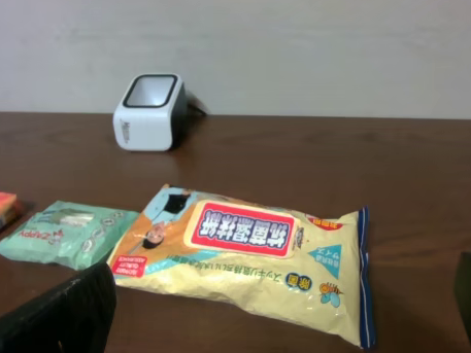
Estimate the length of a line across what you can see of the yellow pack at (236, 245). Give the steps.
Real size ≈ 19.8 cm
Endpoints: (137, 220), (366, 278)
Apparent size = √((366 - 137)² + (278 - 220)²) = 236 px
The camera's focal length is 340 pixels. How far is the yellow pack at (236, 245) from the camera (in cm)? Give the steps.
Distance = focal length × real size / apparent size = 340 × 19.8 / 236 = 28.5 cm
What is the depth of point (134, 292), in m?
0.29
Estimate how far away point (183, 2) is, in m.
0.52
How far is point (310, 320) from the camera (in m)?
0.23
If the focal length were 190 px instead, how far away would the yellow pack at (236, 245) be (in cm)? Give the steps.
Distance = focal length × real size / apparent size = 190 × 19.8 / 236 = 15.9 cm
